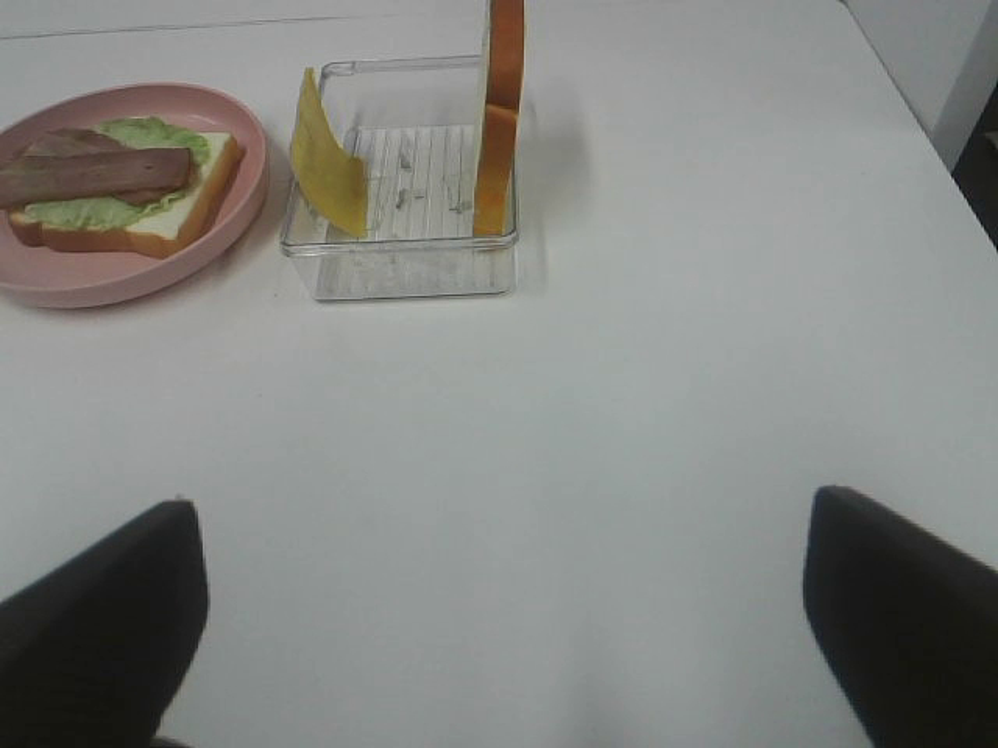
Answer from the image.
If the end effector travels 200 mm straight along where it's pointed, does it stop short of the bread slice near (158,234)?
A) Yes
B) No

A

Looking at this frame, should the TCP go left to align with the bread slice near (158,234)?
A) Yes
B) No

A

